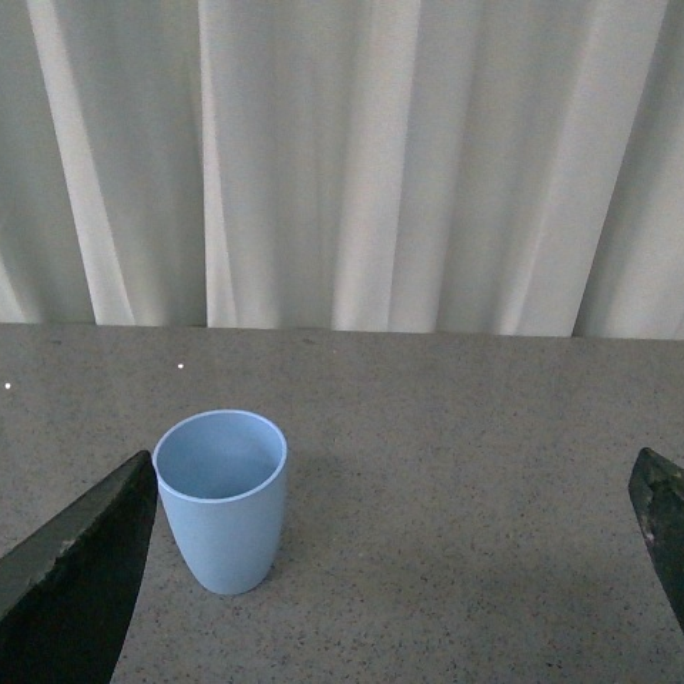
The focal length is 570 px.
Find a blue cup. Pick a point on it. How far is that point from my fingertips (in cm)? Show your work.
Where the fingertips would meet: at (384, 470), depth ≈ 10.2 cm
Blue cup: at (218, 459), depth ≈ 39.0 cm
Forward = object depth - fingertip depth = 39.0 - 10.2 = 28.8 cm
Right of the fingertips ≈ -8.8 cm
Down from the fingertips ≈ 5.4 cm
Distance = sqrt(forward^2 + right^2 + down^2) = sqrt(28.8^2 + (-8.8)^2 + 5.4^2) = 30.6 cm
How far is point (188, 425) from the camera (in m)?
0.368
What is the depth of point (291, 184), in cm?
60.7
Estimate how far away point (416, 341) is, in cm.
67.1
